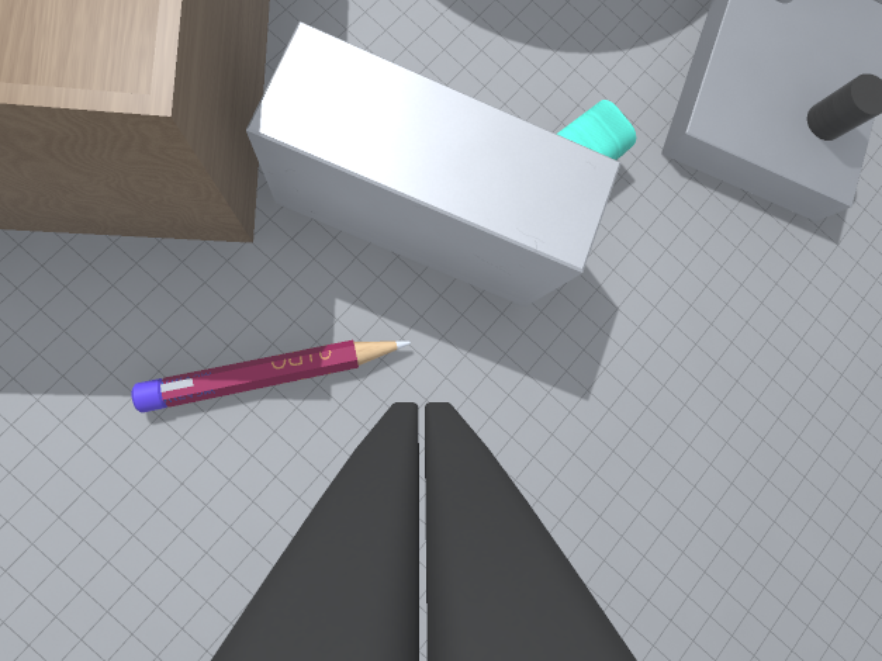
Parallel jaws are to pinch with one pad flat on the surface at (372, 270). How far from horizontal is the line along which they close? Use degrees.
90 deg
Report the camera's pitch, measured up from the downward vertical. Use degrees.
11 deg
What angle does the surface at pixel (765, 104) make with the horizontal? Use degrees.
0 deg
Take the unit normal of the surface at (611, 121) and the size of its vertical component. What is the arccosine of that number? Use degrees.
0 deg
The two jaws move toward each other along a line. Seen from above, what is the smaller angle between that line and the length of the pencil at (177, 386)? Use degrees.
12 deg
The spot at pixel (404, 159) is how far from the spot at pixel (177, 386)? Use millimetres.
111 millimetres
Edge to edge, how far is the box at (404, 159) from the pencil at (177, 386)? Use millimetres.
31 millimetres
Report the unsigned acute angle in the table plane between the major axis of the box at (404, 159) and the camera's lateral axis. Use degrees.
21 deg
